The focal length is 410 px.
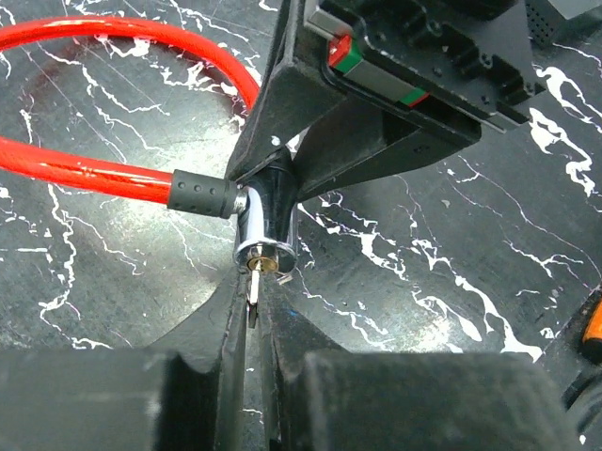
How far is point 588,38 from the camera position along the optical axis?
0.314 metres

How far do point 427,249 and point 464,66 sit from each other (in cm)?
14.5

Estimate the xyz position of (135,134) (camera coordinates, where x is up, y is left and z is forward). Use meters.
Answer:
(0.059, 0.107, 0.254)

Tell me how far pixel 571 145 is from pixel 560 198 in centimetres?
4.1

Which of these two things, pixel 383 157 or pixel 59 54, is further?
pixel 59 54

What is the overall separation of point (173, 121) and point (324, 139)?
0.437 ft

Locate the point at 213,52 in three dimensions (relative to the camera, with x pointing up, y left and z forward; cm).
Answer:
(11.5, 5.8, 26.4)

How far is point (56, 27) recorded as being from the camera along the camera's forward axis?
0.255m

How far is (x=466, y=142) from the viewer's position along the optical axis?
13.5 cm

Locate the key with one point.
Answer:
(253, 285)

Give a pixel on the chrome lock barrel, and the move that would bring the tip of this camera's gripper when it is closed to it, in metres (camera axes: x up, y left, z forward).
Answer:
(267,225), offset (0.019, -0.005, 0.004)

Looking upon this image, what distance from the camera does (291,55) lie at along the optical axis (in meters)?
0.109

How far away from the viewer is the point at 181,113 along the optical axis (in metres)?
0.263

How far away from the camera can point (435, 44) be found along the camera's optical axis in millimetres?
114

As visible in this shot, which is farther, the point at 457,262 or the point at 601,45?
the point at 601,45

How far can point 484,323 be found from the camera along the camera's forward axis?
0.774 feet

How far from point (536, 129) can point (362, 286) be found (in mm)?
162

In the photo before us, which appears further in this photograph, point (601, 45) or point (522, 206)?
point (601, 45)

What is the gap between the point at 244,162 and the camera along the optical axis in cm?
15.7
